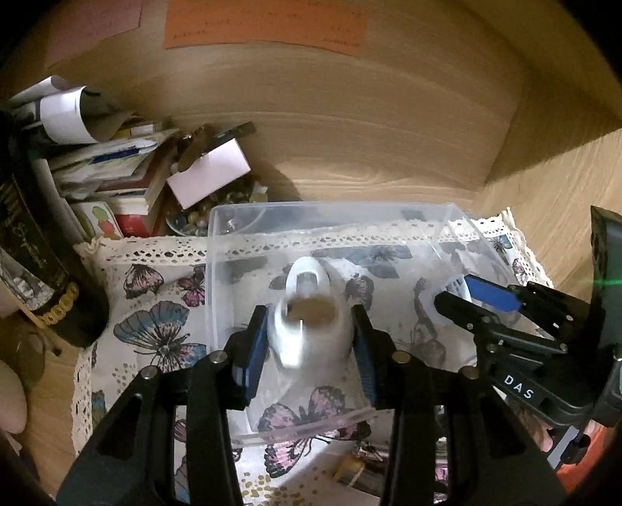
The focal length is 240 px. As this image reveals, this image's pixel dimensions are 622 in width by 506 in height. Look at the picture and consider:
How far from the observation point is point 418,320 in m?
0.211

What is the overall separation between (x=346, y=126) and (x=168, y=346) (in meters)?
0.292

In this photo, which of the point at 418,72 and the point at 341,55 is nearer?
the point at 341,55

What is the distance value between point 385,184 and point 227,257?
0.247 meters

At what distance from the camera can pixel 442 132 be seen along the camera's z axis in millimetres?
282

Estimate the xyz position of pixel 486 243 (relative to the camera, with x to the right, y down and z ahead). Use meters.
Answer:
(0.179, -0.008, 0.197)

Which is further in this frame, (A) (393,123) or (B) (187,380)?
(A) (393,123)

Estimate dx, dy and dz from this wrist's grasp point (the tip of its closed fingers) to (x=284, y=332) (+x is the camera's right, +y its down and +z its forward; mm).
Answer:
(-11, -2, -37)

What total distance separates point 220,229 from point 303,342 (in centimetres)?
12.2

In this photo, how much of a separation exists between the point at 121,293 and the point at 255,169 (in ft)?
0.670

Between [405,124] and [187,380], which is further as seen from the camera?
[405,124]

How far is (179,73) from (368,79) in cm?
20.5

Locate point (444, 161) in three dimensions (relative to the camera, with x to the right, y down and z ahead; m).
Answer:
(0.213, -0.144, 0.321)

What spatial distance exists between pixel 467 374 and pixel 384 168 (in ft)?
0.992

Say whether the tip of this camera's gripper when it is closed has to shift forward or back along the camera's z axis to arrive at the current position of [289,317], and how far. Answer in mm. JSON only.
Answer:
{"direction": "back", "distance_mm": 34}

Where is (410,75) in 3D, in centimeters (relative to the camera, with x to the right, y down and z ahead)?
(12.0, -21.3, 21.3)

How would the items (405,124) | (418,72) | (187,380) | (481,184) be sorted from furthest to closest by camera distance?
1. (481,184)
2. (405,124)
3. (418,72)
4. (187,380)

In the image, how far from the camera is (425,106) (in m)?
0.248

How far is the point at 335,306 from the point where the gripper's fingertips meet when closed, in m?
0.033

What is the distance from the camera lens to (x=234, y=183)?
0.222m

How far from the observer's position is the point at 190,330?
0.548ft

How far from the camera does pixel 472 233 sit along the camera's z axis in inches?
8.51

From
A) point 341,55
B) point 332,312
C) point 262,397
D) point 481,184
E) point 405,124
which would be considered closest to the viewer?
point 332,312

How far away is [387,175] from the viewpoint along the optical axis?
0.323 meters

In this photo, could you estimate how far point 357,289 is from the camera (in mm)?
229

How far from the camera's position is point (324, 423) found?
138mm

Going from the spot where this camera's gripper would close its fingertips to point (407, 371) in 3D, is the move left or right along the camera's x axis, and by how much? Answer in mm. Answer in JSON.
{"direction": "right", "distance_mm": 31}
